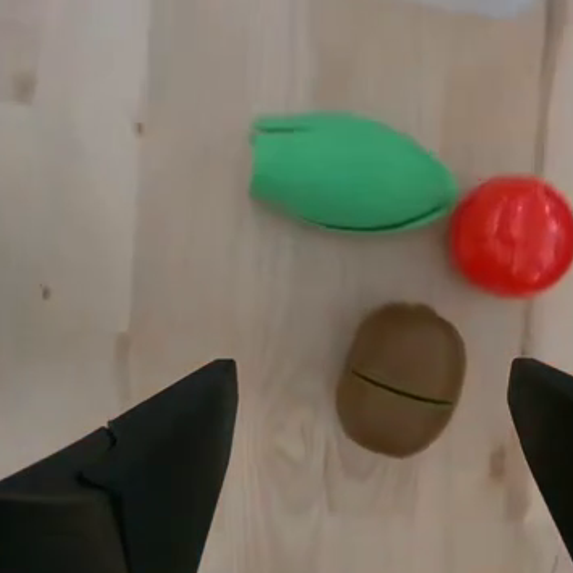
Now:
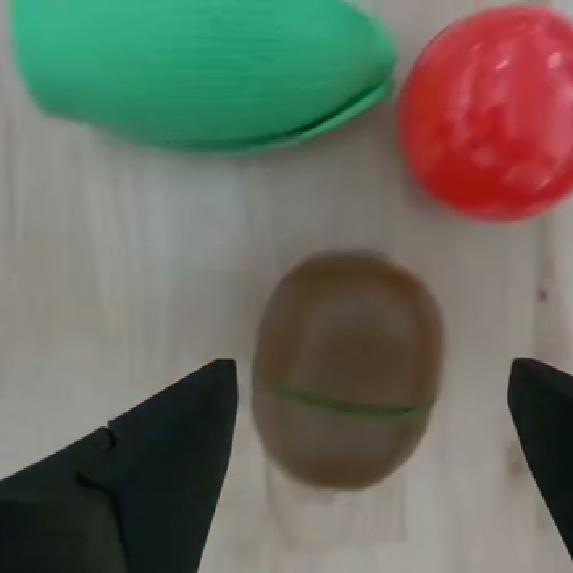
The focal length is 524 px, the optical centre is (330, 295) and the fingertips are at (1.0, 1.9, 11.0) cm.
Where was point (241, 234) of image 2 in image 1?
[338, 283]
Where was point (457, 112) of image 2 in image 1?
[490, 230]
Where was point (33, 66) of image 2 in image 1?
[261, 172]
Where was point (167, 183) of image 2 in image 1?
[298, 245]
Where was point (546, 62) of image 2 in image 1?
[542, 209]
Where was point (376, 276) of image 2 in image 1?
[431, 319]
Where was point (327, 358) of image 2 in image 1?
[396, 360]
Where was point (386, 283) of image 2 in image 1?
[436, 323]
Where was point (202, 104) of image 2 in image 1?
[348, 206]
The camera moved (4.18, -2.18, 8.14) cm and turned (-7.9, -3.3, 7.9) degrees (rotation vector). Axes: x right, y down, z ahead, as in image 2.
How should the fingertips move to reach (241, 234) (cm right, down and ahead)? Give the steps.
In image 1: (338, 283)
Lens distortion: small
With the camera's turn undone = (338, 283) rotated by (7.9, 3.3, -7.9) degrees = (362, 207)
Disparity in x = 362 - 241 = 121 px
Pixels from centre = 362 - 330 = 32 px
Depth = (focal length * move right - pixels from centre * move ahead) / disparity = (524 * 4.18 - 32 * 8.14) / 121 = (2190.32 - 260.48) / 121 = 1929.84 / 121 = 15.9 cm
Right of the camera = (x - centre x) * depth / focal length = (241 - 330) * 15.9 / 524 = -2.7 cm
Down from the camera = (y - centre y) * depth / focal length = (234 - 295) * 15.9 / 524 = -1.9 cm
Offset = (right, down, depth) - fingertips = (-2.7, -1.9, 15.9) - (1.0, 1.9, 11.0) = (-3.7, -3.8, 4.9) cm
Between the fingers? no
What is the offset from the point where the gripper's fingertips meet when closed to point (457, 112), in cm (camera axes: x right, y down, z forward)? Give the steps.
In image 1: (490, 230)
Lens distortion: small
With the camera's turn undone = (490, 230) rotated by (7.9, 3.3, -7.9) degrees = (513, 128)
Disparity in x = 513 - 457 = 56 px
Pixels from centre = 513 - 330 = 183 px
Depth = (focal length * move right - pixels from centre * move ahead) / disparity = (524 * 4.18 - 183 * 8.14) / 56 = (2190.32 - 1489.62) / 56 = 700.7 / 56 = 12.5 cm
Right of the camera = (x - centre x) * depth / focal length = (457 - 330) * 12.5 / 524 = 3.0 cm
Down from the camera = (y - centre y) * depth / focal length = (112 - 295) * 12.5 / 524 = -4.4 cm
Offset = (right, down, depth) - fingertips = (3.0, -4.4, 12.5) - (1.0, 1.9, 11.0) = (2.0, -6.3, 1.5) cm
Between the fingers? no
